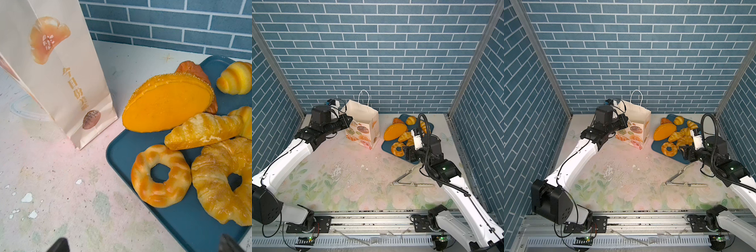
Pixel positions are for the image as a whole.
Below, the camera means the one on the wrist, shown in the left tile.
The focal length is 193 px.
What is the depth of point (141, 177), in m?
0.34
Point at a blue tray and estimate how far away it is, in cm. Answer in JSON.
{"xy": [187, 229], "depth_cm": 31.3}
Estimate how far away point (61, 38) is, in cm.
26.3
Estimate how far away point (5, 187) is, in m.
0.39
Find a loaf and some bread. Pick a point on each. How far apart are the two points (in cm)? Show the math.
Loaf: pixel (167, 104), depth ≈ 36.4 cm
Bread: pixel (236, 181), depth ≈ 34.0 cm
Gap across the image ≈ 17.5 cm
Depth gap = 36.4 − 34.0 = 2.4 cm
Distance = √(gap across the image² + depth gap²) = √(17.5² + 2.4²) = 17.7 cm
